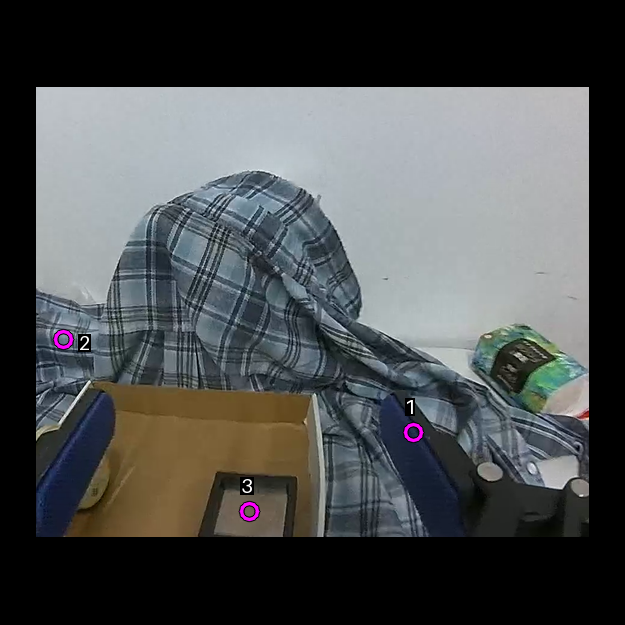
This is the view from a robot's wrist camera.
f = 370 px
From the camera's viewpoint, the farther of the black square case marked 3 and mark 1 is the black square case marked 3.
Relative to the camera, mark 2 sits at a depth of 37 cm.
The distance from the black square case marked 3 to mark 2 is 29 cm.
